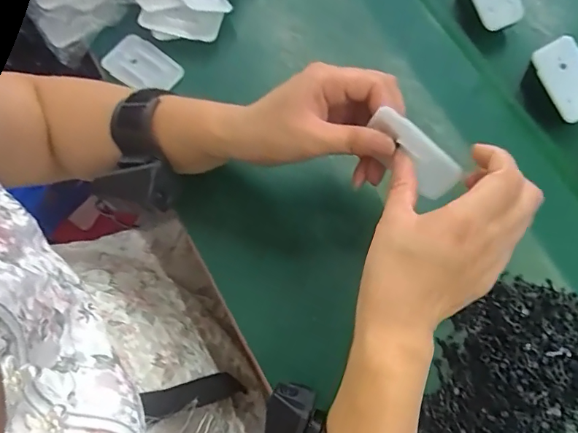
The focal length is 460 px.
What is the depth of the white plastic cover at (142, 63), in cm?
41.2
